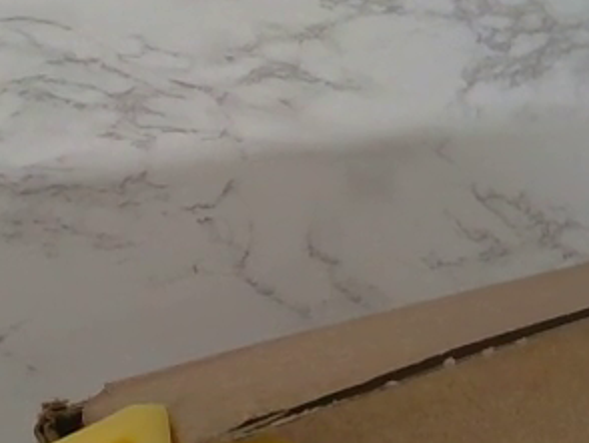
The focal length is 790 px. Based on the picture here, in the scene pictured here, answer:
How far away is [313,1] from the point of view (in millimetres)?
441

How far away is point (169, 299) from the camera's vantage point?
31.1cm

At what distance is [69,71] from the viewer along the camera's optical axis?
1.155 ft

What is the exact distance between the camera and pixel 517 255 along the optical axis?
0.394 meters

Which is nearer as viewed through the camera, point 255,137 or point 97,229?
point 97,229

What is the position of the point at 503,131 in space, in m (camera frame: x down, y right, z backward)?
(-0.048, 0.109, -0.439)

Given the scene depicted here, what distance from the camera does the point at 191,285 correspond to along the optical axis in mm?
318

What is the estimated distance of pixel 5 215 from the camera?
302 millimetres

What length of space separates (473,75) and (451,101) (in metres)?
0.029

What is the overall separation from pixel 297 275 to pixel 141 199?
7.4 centimetres

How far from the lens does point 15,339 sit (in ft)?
0.912

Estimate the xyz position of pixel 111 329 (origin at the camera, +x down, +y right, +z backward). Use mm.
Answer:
(42, -70, -294)

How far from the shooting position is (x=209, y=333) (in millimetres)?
310

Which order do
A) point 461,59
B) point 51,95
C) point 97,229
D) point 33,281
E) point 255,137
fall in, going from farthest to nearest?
1. point 461,59
2. point 255,137
3. point 51,95
4. point 97,229
5. point 33,281

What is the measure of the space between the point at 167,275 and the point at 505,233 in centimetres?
17.4

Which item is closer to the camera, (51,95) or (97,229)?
(97,229)

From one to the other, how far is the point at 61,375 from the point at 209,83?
16.6 cm

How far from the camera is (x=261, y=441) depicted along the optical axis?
8.3 centimetres

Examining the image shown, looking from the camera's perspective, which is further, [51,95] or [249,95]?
[249,95]

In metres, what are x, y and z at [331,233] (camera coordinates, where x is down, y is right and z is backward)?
(0.005, 0.015, -0.359)

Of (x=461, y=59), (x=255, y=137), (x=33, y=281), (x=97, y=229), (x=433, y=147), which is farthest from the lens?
(x=461, y=59)

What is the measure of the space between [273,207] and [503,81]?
180mm

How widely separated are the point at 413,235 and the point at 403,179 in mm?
32
